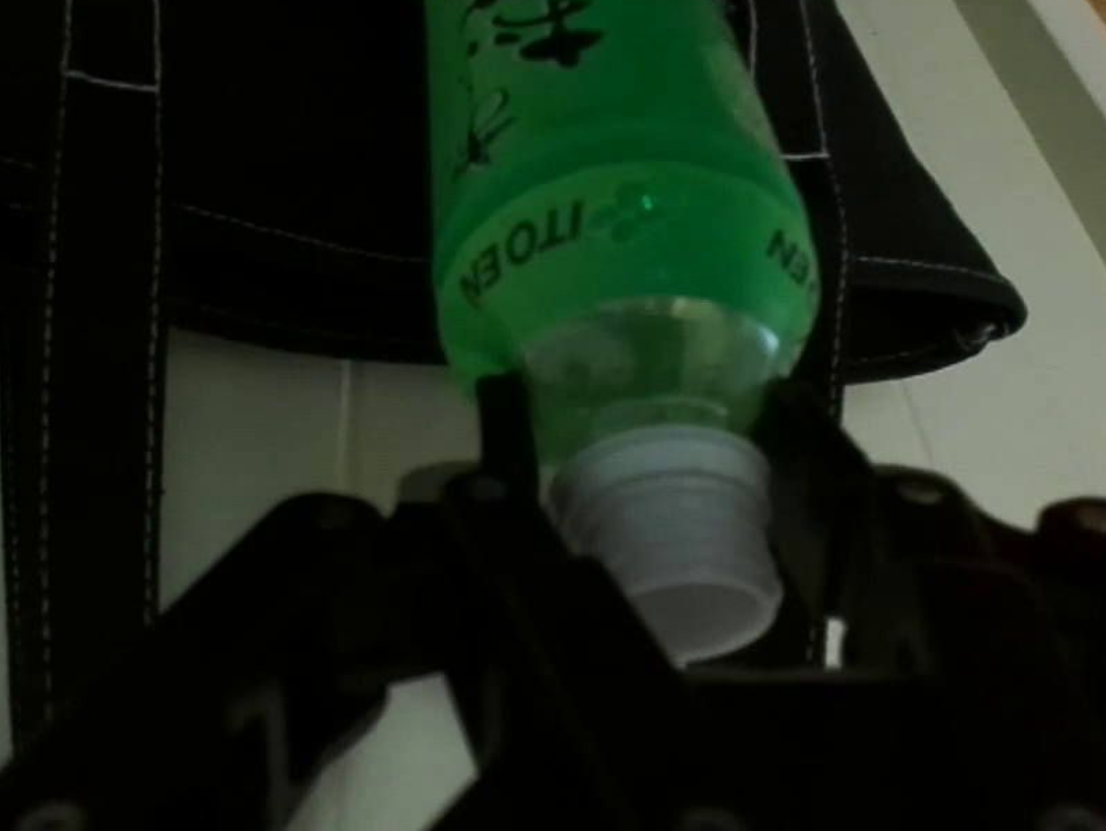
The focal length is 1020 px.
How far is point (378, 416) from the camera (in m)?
0.365
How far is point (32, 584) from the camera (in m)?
0.226
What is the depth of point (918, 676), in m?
0.093
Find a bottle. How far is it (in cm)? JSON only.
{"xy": [620, 226], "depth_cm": 15.9}
